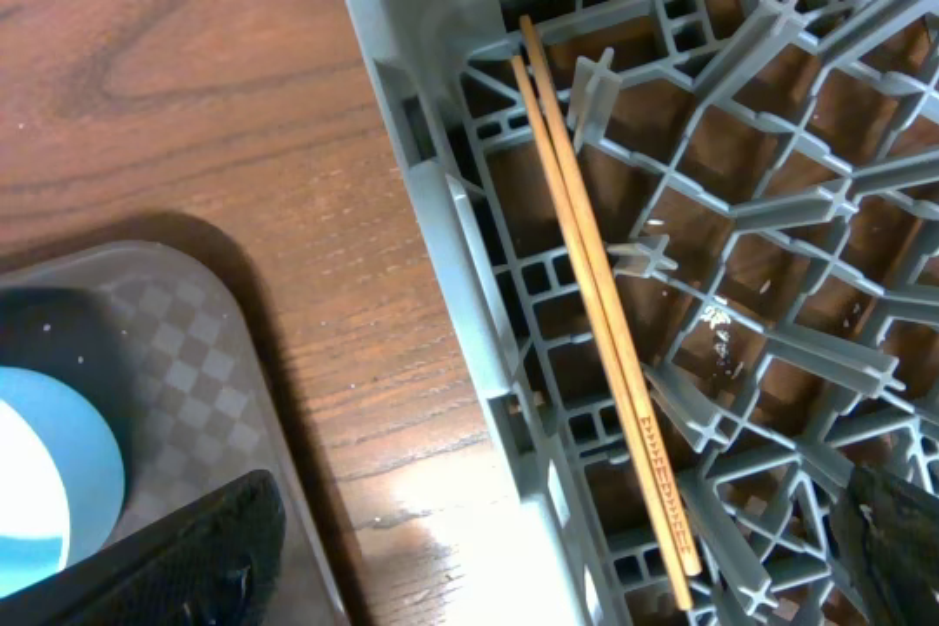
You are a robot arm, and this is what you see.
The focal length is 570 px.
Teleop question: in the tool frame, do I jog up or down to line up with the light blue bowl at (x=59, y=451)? Down.
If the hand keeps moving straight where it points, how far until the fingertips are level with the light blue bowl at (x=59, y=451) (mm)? 104 millimeters.
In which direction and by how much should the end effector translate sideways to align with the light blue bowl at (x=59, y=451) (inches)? 7.6 inches left.
